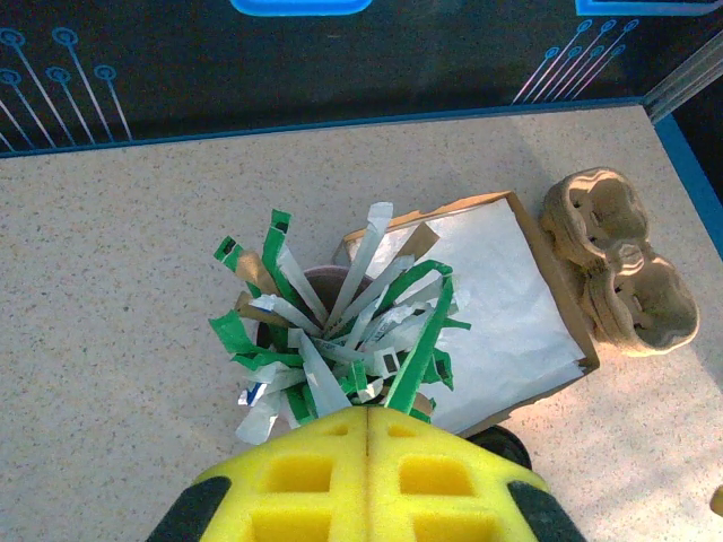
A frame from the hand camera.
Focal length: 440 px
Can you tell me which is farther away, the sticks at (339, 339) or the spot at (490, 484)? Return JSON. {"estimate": "sticks at (339, 339)"}
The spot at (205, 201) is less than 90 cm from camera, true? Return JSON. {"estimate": true}
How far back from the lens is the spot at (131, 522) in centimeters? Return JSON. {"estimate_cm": 35.7}
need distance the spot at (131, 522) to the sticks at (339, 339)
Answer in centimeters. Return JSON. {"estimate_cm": 26.3}
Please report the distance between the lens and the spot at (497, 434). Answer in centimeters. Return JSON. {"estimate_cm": 42.2}
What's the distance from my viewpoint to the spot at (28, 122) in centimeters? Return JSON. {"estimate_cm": 41.8}
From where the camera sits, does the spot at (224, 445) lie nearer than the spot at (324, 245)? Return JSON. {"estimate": true}
